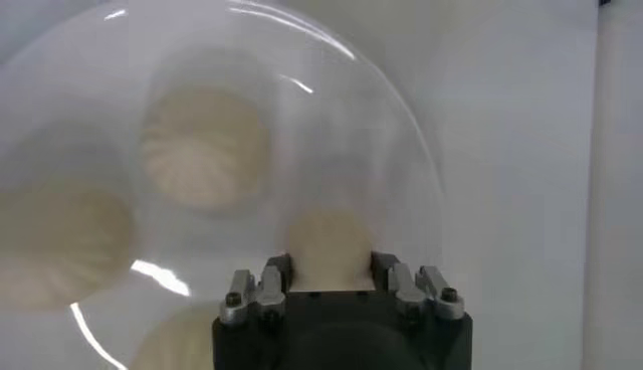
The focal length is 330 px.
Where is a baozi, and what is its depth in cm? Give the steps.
Location: (326, 240)
Opposite edges: (287, 251), (372, 248)
Apparent size = √((372 − 287)² + (251 − 248)²) = 85 px
Real size ≈ 5.8 cm
Distance from the camera = focal length × real size ÷ apparent size = 330 × 5.8 ÷ 85 = 22.5 cm
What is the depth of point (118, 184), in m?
0.225
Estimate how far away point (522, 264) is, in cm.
28.4
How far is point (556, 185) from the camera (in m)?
0.290
